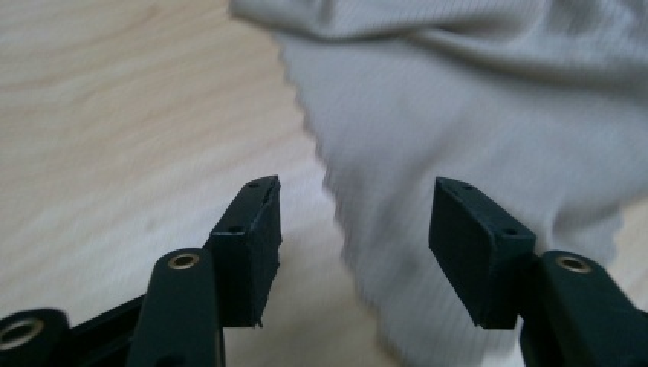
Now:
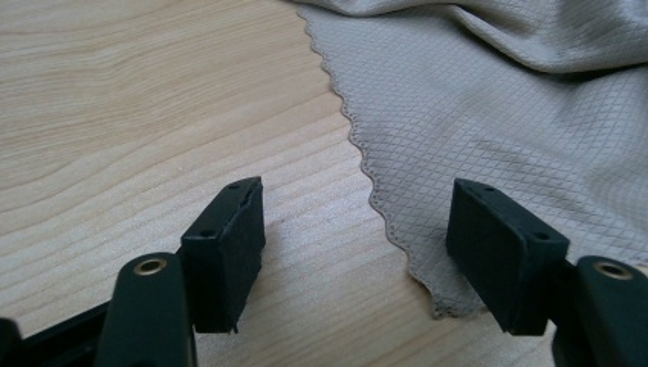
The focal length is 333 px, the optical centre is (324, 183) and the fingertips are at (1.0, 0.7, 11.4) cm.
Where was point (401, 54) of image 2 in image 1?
[380, 83]
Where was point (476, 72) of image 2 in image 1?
[457, 102]
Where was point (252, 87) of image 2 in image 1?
[223, 127]
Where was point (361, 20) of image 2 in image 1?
[339, 46]
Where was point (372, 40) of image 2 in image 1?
[350, 68]
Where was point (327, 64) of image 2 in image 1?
[302, 97]
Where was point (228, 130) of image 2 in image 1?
[198, 176]
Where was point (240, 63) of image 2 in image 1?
[210, 98]
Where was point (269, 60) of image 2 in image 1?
[241, 94]
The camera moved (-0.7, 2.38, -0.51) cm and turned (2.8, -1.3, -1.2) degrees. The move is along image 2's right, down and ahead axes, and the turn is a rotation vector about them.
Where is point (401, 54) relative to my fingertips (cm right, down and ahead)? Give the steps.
In image 1: (380, 83)
Lens distortion: small
Corrected for the turn = (380, 83) rotated by (-2.8, 1.3, 1.2) degrees = (389, 101)
Shift in y = 101 - 54 = 47 px
Pixels from centre = 101 - 183 = -82 px
Depth = (focal length * move down - pixels from centre * move ahead) / shift = (333 * 2.38 - (-82) * (-0.51)) / 47 = (792.54 - 41.82) / 47 = 750.72 / 47 = 16.0 cm
Right of the camera = (x - centre x) * depth / focal length = (401 - 324) * 16.0 / 333 = 3.7 cm
Down from the camera = (y - centre y) * depth / focal length = (54 - 183) * 16.0 / 333 = -6.2 cm
Offset = (right, down, depth) - fingertips = (3.7, -6.2, 16.0) - (1.0, 0.7, 11.4) = (2.7, -6.9, 4.6) cm
Between the fingers? no
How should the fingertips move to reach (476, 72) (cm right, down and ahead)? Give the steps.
In image 1: (457, 102)
Lens distortion: small
Corrected for the turn = (457, 102) rotated by (-2.8, 1.3, 1.2) degrees = (466, 121)
Shift in y = 121 - 72 = 49 px
Pixels from centre = 121 - 183 = -62 px
Depth = (focal length * move down - pixels from centre * move ahead) / shift = (333 * 2.38 - (-62) * (-0.51)) / 49 = (792.54 - 31.62) / 49 = 760.92 / 49 = 15.5 cm
Right of the camera = (x - centre x) * depth / focal length = (476 - 324) * 15.5 / 333 = 7.1 cm
Down from the camera = (y - centre y) * depth / focal length = (72 - 183) * 15.5 / 333 = -5.2 cm
Offset = (right, down, depth) - fingertips = (7.1, -5.2, 15.5) - (1.0, 0.7, 11.4) = (6.1, -5.9, 4.1) cm
Between the fingers? no
